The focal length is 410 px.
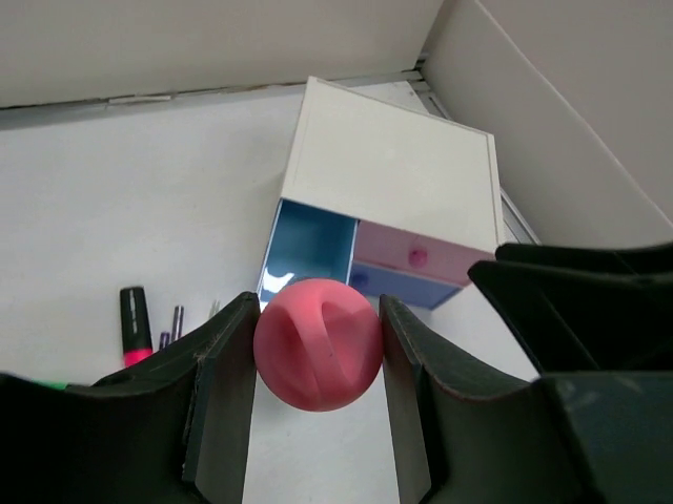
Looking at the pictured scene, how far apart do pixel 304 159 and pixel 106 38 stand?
0.328 metres

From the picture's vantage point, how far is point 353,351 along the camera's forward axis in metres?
0.125

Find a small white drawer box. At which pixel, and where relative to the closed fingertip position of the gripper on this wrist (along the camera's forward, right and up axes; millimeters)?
(405, 167), offset (274, 74, 109)

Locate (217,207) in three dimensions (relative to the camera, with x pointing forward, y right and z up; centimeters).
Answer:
(52.4, -15.6, 6.4)

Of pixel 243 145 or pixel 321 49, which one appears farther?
pixel 321 49

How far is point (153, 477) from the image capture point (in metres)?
0.064

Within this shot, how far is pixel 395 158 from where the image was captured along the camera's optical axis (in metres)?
0.427

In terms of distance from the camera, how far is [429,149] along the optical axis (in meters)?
0.447

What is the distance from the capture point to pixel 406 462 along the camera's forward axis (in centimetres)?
9.2

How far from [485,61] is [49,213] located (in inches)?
26.78

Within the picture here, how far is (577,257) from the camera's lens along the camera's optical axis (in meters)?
0.241

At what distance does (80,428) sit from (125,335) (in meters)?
0.414

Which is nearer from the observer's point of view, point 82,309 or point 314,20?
point 82,309

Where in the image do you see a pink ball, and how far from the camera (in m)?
(319, 352), 0.119 m

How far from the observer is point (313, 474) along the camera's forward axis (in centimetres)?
41.2

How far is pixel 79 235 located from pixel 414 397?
1.606 ft

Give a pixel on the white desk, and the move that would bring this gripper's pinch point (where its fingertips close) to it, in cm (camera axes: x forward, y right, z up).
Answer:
[105, 189], offset (34.4, -27.7, 9.9)

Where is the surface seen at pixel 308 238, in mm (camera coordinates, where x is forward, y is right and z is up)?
(414, -31, 19)

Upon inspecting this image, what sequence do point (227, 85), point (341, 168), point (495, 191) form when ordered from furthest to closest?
point (227, 85) > point (495, 191) > point (341, 168)

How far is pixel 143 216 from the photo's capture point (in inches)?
19.28
